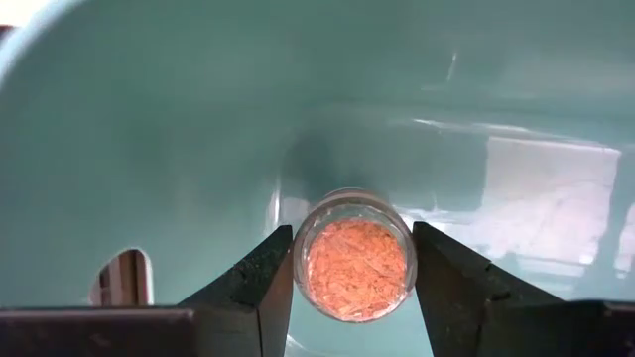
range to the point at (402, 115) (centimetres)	14.8
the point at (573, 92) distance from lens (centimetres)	13.2
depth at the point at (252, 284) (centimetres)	6.7
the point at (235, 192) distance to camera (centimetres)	15.9
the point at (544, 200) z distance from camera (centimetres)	15.0
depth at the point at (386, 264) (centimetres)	9.0
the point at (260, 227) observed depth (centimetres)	16.3
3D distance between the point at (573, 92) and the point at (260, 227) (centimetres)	15.2
